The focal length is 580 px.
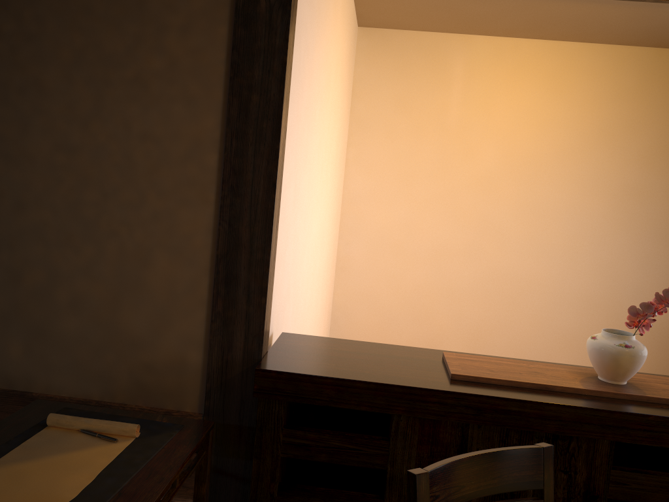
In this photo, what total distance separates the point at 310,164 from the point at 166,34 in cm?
117

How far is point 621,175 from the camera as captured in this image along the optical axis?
17.0 feet

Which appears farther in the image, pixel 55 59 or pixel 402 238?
pixel 402 238

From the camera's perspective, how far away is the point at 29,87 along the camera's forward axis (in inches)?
76.7

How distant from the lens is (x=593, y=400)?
1818 mm

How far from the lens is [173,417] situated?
1.87 metres

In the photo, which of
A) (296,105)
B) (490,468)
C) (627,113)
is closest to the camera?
(490,468)

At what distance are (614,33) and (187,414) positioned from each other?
4.60 m

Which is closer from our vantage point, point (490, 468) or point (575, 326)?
point (490, 468)

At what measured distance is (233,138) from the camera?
6.19ft

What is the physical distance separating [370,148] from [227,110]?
3571mm

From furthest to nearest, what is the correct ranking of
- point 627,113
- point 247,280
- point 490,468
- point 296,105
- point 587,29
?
point 627,113 > point 587,29 > point 296,105 > point 247,280 > point 490,468

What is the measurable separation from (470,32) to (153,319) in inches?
166

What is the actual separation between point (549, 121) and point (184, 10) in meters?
4.12

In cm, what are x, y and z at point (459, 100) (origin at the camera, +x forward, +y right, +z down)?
(527, 114, -122)

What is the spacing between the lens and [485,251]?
5340mm

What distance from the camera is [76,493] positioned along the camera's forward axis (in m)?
1.37

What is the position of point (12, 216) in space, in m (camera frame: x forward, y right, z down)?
(1.98, -1.10, -0.06)

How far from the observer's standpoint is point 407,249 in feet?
17.7

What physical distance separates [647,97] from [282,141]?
4452 millimetres

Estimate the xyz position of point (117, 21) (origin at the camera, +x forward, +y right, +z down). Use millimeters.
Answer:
(1908, -714, -699)

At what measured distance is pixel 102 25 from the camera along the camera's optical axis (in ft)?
6.28

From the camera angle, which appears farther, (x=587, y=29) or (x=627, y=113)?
(x=627, y=113)
